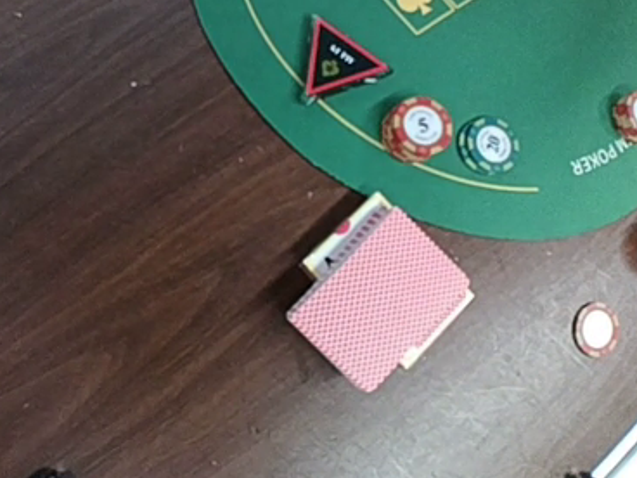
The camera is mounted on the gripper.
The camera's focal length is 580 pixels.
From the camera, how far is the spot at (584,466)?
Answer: That's 0.371 m.
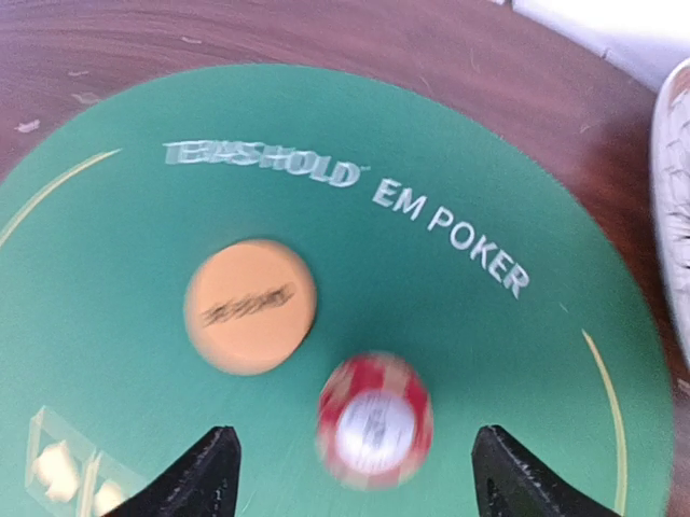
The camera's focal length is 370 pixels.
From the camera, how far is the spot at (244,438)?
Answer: That's 0.131 m.
